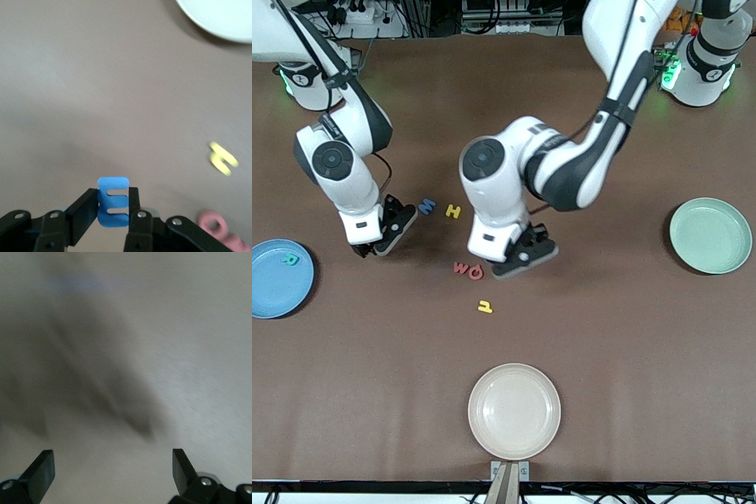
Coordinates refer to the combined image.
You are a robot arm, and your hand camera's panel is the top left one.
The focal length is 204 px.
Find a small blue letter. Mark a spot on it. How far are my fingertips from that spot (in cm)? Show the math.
Where the fingertips would meet: pixel (111, 205), depth ~ 16.4 cm
Small blue letter: pixel (113, 201), depth ~ 15.3 cm
Forward = object depth - fingertip depth = 15.3 - 16.4 = -1.1 cm
Right of the fingertips ~ 0.2 cm
Down from the fingertips ~ -0.7 cm
Distance = sqrt(forward**2 + right**2 + down**2) = sqrt((-1.1)**2 + 0.2**2 + (-0.7)**2) = 1.3 cm
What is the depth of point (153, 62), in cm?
27.5
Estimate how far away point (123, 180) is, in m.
0.157
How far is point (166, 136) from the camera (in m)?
0.271
